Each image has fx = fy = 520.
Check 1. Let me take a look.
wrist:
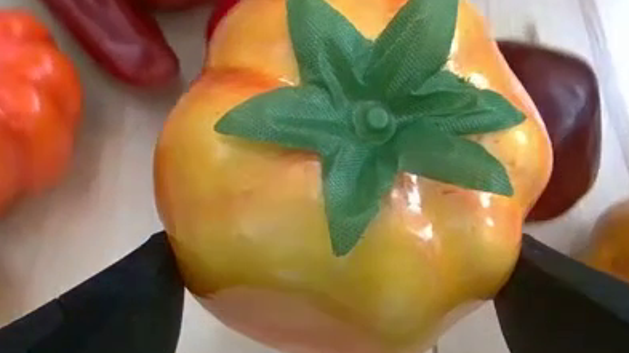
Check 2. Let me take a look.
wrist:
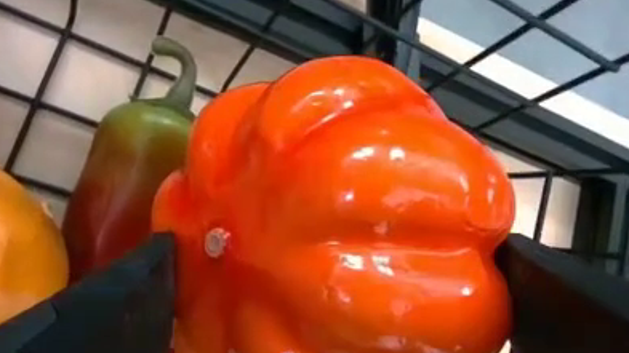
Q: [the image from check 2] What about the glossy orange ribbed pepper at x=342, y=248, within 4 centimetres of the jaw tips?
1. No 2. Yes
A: 2
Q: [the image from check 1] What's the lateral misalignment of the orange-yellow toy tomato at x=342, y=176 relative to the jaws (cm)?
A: Left by 0.4 centimetres.
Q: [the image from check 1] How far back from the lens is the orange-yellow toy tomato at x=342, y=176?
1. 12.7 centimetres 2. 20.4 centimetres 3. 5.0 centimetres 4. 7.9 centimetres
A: 4
